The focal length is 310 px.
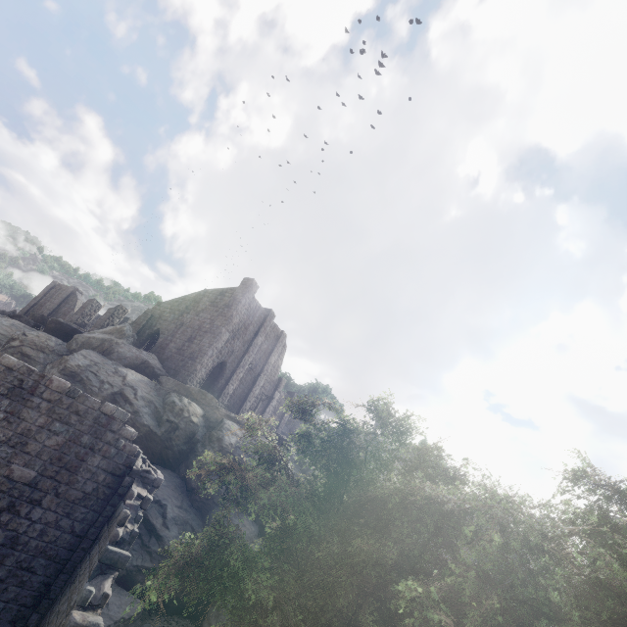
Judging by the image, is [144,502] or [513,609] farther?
[144,502]

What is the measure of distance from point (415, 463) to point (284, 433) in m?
37.0

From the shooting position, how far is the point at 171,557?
7.16 meters

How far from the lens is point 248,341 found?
33469mm

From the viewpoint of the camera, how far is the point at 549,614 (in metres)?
3.96

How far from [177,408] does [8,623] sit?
11173 mm

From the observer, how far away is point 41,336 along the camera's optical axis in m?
21.7

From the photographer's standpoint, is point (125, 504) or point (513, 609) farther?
point (125, 504)

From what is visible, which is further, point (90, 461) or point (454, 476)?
point (90, 461)

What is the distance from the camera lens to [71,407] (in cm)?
1195

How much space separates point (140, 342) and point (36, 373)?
826 inches

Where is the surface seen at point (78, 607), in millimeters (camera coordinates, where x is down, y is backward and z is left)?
(7821, -8328, 6233)

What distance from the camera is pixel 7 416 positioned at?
11.0 metres

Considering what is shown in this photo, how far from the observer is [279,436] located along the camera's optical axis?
942 inches

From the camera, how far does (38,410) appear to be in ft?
37.5

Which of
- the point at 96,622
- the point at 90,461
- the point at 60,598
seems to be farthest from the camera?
the point at 90,461

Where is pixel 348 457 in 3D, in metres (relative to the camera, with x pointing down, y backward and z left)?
(4.41, -9.62, -1.07)

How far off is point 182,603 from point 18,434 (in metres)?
11.3

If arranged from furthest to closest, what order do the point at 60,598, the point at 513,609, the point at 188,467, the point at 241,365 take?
the point at 241,365
the point at 188,467
the point at 60,598
the point at 513,609

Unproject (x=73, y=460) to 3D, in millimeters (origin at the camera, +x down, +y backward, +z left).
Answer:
(5508, -11711, 8948)

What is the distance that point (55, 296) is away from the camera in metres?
40.4

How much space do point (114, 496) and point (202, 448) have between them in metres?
8.11

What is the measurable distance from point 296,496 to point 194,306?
27412 millimetres
